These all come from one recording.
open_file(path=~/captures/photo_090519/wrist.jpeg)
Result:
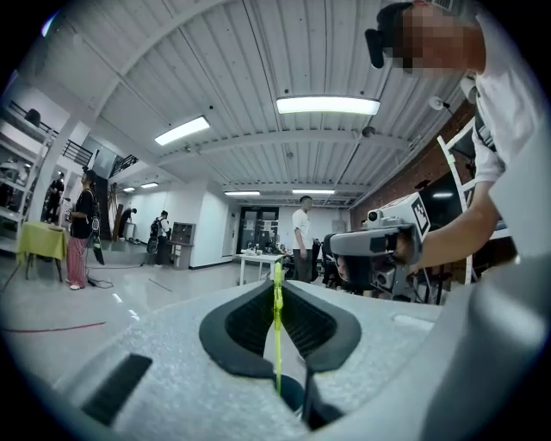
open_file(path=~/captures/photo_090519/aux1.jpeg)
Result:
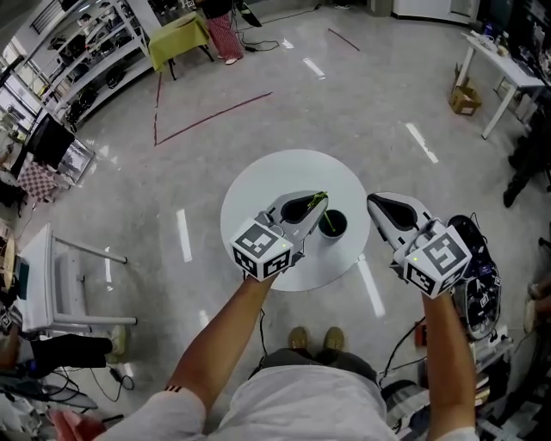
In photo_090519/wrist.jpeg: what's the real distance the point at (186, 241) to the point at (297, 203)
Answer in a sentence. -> The 3D distance between the point at (186, 241) and the point at (297, 203) comes to 3.89 meters.
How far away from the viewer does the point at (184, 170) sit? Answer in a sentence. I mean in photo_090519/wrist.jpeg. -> The camera depth at the point at (184, 170) is 3.38 meters.
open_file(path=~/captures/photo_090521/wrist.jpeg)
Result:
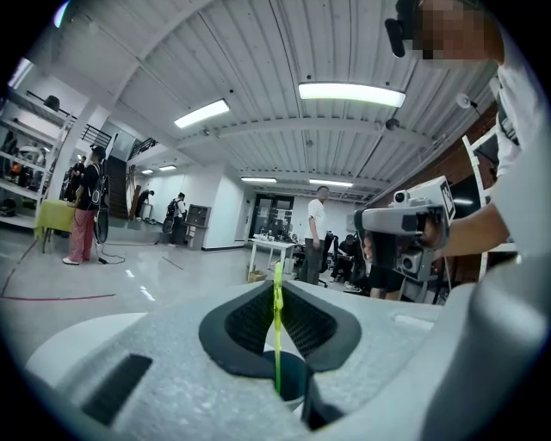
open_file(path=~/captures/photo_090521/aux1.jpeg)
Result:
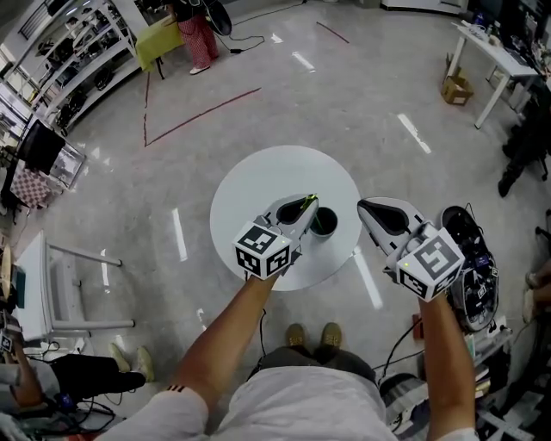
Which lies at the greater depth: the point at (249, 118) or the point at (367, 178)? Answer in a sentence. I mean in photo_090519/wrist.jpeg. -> Between the point at (249, 118) and the point at (367, 178), the object deeper in the scene is the point at (367, 178).
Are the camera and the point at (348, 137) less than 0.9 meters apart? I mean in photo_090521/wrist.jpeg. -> No.
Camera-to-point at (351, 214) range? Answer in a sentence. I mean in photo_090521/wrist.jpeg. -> The point at (351, 214) appears at a camera distance of 4.40 meters.
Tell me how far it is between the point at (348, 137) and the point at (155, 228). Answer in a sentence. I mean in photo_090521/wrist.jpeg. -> Taking depth into account, the point at (348, 137) and the point at (155, 228) are 6.22 meters apart.
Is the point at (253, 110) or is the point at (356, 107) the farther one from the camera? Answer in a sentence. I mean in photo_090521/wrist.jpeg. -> Of the point at (253, 110) and the point at (356, 107), the more remote from the camera is the point at (253, 110).
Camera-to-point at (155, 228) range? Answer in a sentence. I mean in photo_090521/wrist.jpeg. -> The z-distance from the camera to the point at (155, 228) is 3.67 meters.
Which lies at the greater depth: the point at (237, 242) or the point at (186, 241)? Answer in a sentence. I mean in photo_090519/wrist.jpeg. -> Between the point at (237, 242) and the point at (186, 241), the greater distance from the camera belongs to the point at (237, 242).
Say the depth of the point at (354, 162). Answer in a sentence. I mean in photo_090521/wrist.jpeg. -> The camera sees the point at (354, 162) at a depth of 2.88 meters.
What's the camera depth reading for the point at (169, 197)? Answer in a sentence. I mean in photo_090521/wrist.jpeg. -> Measured from the camera, the point at (169, 197) is 4.25 meters away.
